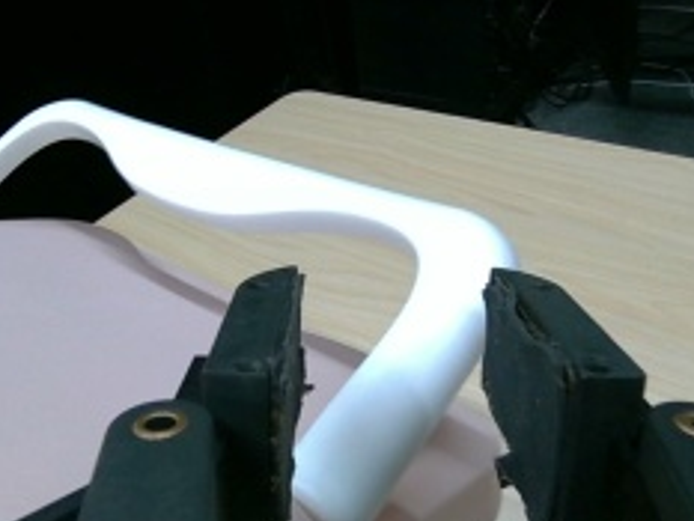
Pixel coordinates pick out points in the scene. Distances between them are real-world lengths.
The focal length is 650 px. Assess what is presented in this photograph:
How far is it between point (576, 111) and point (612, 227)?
1.49 metres

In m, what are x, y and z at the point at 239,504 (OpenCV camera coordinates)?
(-0.013, 0.029, 0.075)

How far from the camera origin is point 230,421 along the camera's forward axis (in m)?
0.07

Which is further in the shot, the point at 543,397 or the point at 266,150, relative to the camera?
the point at 266,150

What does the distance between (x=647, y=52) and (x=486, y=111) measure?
2.175 ft

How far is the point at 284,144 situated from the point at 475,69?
1.17 meters

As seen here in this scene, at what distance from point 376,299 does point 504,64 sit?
61.93 inches

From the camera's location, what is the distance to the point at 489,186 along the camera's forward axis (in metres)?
0.52

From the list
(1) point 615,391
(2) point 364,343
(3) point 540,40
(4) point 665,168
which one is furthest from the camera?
(3) point 540,40

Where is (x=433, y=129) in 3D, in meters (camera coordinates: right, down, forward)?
(0.081, -0.122, 0.610)

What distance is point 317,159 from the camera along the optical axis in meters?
0.60

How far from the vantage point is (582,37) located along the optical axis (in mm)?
1871

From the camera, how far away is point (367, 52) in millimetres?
1759

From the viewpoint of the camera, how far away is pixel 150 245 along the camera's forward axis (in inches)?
21.35

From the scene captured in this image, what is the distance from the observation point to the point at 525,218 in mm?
481

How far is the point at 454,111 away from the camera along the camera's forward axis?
1.77m

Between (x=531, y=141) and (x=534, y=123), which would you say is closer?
(x=531, y=141)

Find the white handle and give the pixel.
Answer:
[409,370]
